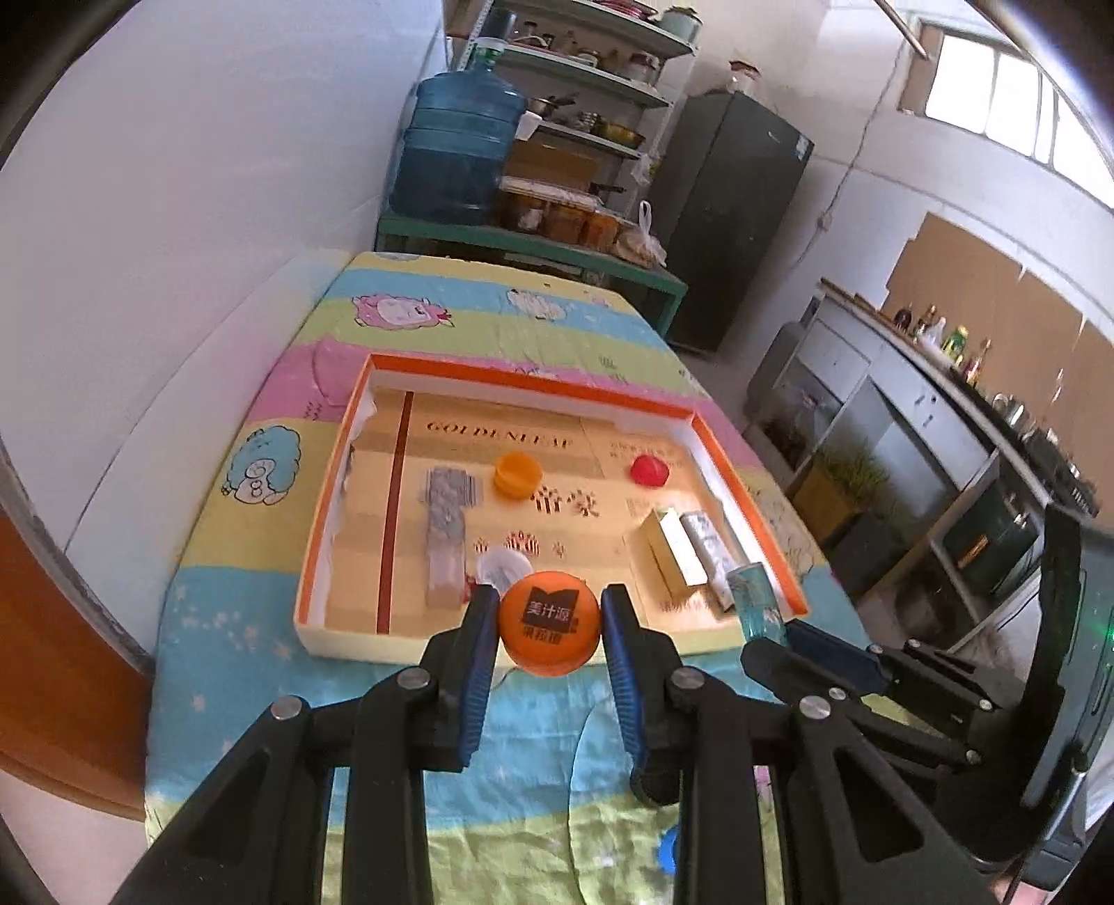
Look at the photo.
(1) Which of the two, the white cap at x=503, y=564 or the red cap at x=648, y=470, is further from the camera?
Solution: The red cap
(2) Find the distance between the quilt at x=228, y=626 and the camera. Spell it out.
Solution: One hundred fifty-seven millimetres
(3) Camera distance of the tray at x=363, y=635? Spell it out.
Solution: One hundred fifty-two millimetres
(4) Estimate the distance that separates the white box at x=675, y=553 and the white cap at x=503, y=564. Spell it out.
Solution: One hundred twelve millimetres
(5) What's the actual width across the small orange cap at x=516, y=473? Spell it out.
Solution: Thirty-three millimetres
